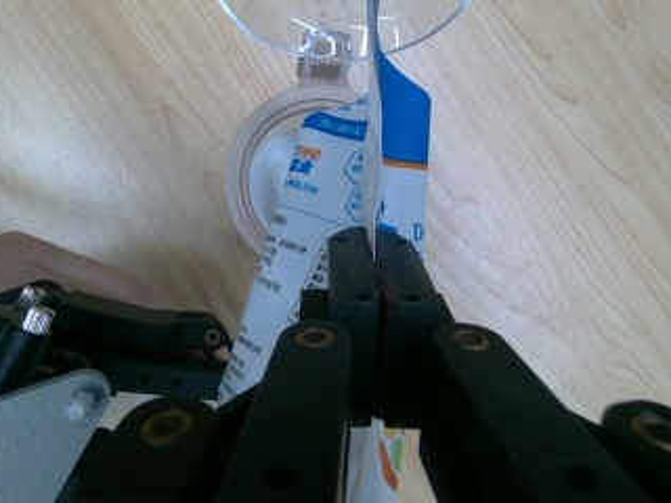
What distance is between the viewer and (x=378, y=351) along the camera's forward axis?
0.086 meters

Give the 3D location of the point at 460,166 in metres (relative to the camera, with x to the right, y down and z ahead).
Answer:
(0.079, -0.054, 0.290)

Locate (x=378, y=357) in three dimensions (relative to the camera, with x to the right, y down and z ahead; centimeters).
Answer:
(0.8, 2.0, 8.6)

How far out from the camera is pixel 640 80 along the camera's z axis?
306 millimetres

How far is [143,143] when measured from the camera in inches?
10.40

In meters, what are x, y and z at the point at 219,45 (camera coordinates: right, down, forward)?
(-0.069, -0.123, 0.270)

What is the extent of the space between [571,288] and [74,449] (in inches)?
11.41

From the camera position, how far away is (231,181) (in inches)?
7.08

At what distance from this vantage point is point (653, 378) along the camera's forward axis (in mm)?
309

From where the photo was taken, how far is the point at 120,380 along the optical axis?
14.4cm

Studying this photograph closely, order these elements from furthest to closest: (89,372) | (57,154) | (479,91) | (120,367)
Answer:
(479,91), (57,154), (120,367), (89,372)

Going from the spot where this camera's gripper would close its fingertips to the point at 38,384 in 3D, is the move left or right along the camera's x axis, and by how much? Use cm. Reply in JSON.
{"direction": "left", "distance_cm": 8.0}

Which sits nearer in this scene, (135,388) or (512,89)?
(135,388)

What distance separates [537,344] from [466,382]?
26.2 centimetres

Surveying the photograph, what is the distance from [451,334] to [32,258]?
0.158 m

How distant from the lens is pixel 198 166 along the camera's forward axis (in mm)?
268

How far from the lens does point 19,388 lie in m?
0.115

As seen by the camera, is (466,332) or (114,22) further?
(114,22)

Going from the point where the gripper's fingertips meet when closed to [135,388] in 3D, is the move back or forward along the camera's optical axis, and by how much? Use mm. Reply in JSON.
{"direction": "forward", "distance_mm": 33}

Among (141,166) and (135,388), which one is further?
(141,166)

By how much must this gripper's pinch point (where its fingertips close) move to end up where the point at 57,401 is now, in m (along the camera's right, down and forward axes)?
(-0.077, 0.031, 0.000)

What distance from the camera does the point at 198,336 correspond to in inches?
6.08

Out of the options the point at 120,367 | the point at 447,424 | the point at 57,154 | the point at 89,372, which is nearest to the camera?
the point at 447,424

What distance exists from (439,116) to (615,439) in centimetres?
25.6

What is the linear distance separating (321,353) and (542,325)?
0.877 feet

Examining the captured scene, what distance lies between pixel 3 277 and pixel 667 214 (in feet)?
1.230

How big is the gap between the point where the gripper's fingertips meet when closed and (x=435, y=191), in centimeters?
18.9
